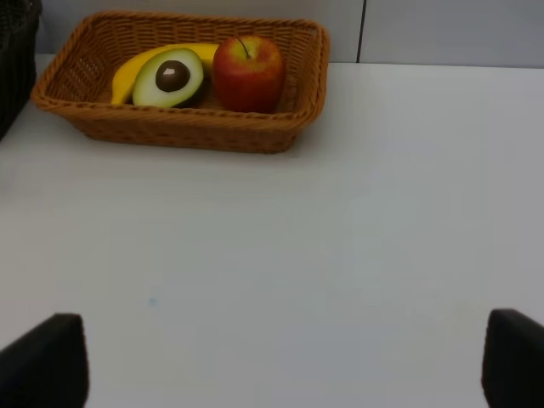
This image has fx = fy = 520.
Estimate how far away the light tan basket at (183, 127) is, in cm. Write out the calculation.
Real size ≈ 30.0 cm
Opposite edges: (41, 75), (325, 88)
Size in the image = sqrt((325 - 41)^2 + (88 - 75)^2) = 284 px
Depth = focal length * real size / size in the image = 520 * 30.0 / 284 = 54.9 cm
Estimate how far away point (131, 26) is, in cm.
66.1
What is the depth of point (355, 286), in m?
0.461
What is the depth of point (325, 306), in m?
0.446
